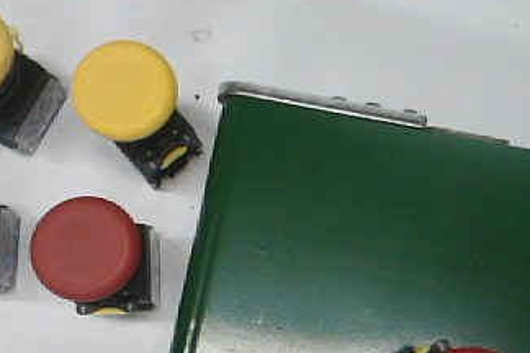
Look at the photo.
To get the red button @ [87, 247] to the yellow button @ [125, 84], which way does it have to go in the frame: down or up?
up
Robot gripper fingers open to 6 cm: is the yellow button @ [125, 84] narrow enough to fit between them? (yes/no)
yes
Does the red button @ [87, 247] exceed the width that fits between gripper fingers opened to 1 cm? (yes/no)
yes
